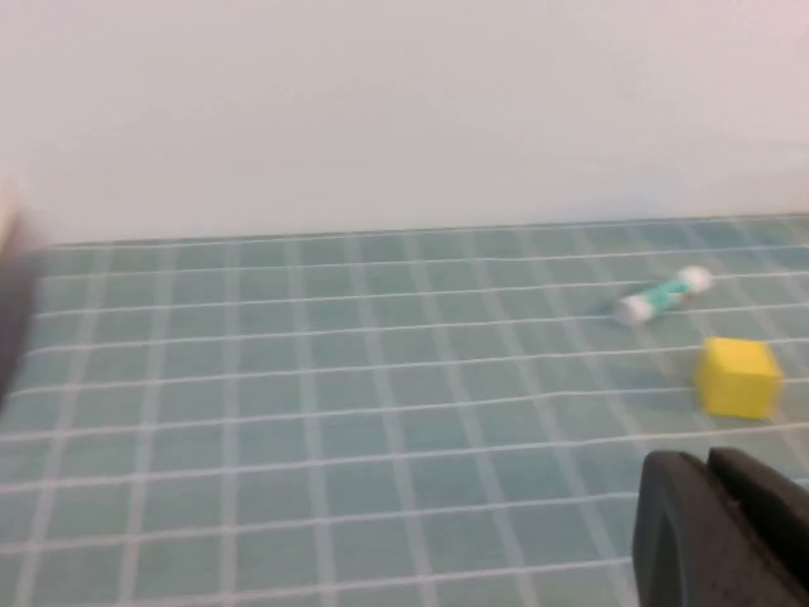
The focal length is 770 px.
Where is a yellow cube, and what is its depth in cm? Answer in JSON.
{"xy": [737, 372], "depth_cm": 45.7}
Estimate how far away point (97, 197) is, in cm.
58.5
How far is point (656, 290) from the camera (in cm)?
55.4
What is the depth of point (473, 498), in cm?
41.9
